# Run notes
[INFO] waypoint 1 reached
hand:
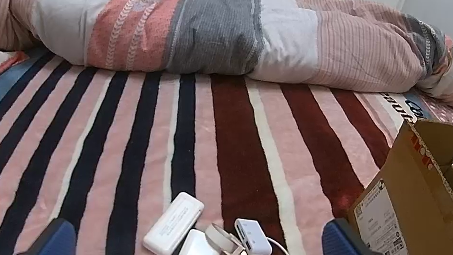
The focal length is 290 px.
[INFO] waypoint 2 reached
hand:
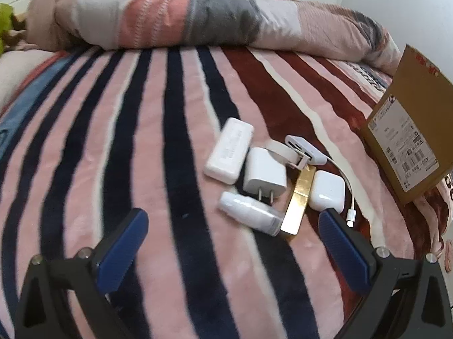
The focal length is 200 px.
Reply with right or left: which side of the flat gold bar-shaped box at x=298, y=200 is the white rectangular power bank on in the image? left
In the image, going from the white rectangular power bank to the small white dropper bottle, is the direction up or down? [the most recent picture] down
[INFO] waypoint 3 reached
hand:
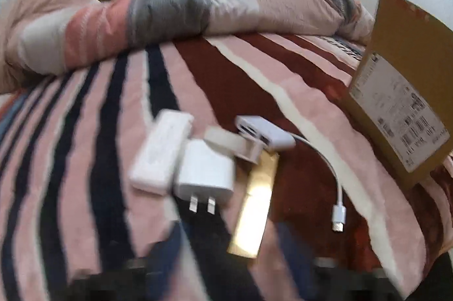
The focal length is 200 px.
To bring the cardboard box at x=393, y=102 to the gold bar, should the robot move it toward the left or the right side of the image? left
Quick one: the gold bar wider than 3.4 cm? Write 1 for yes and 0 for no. 0
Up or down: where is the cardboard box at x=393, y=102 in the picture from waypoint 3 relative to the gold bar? up
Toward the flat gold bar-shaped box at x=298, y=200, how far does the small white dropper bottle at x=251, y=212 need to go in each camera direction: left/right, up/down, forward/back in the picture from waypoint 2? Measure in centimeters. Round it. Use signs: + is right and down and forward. 5, 0, 2
